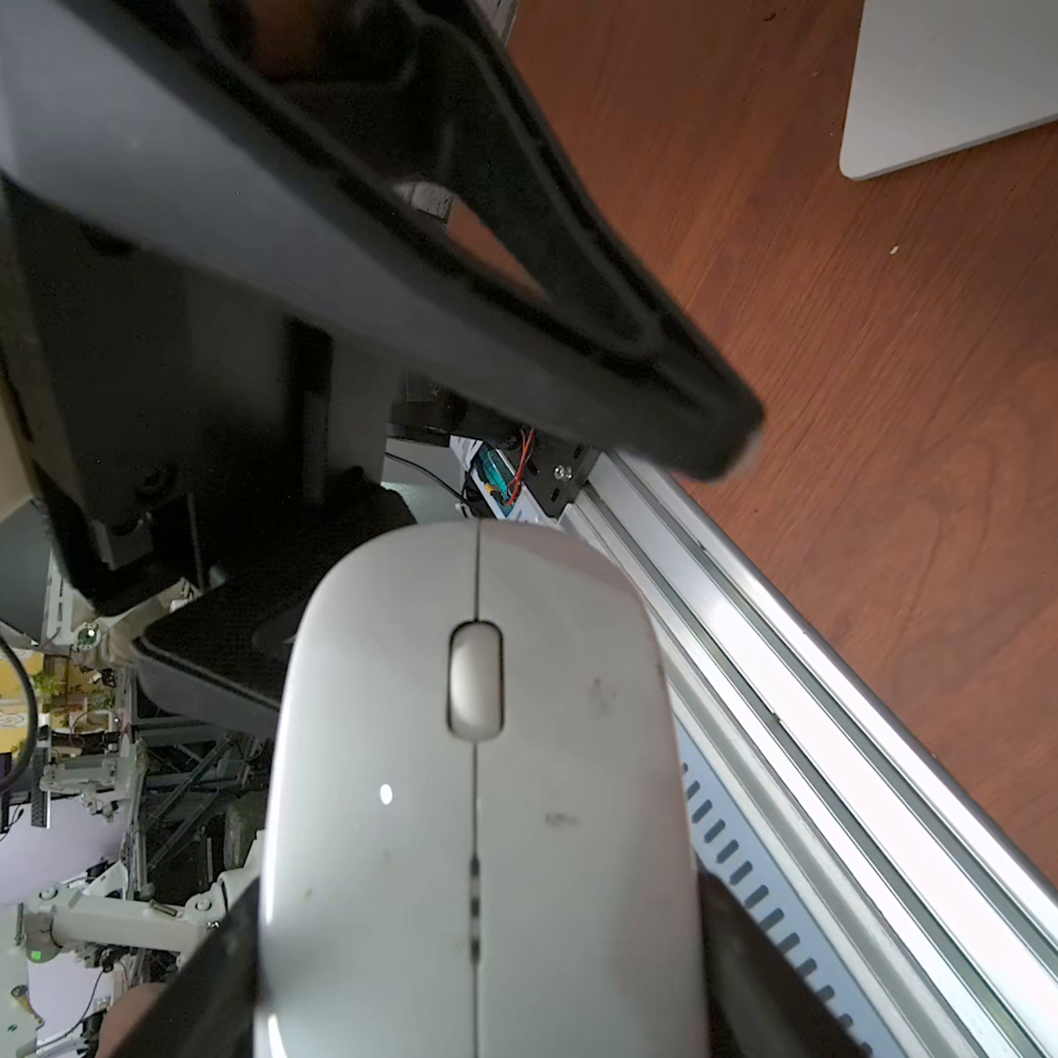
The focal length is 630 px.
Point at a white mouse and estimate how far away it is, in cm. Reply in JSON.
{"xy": [481, 977], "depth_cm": 7.2}
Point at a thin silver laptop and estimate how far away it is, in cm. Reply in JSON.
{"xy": [965, 68], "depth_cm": 25.9}
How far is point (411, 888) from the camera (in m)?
0.075
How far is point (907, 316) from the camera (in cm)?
28.0
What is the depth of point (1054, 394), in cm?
23.6
